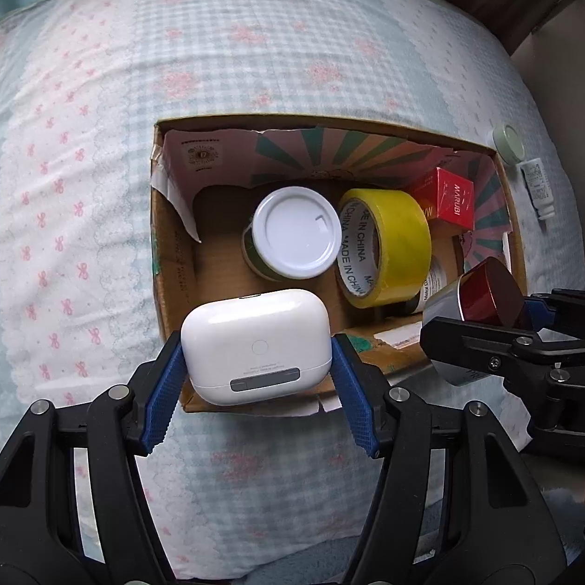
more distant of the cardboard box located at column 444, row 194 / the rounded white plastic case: the cardboard box
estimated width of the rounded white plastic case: 5.5 cm
